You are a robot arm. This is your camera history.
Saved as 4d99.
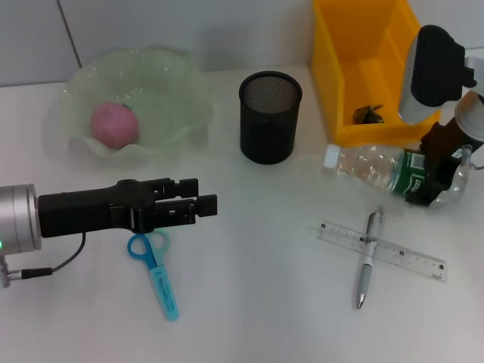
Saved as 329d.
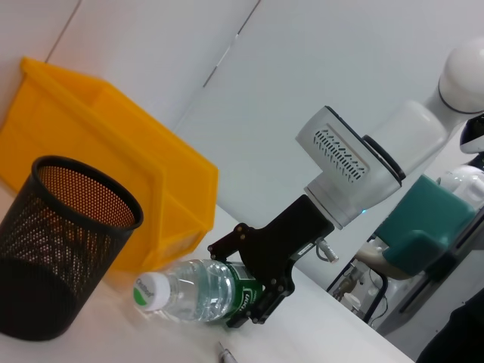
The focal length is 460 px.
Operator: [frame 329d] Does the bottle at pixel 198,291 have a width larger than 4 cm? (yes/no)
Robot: Yes
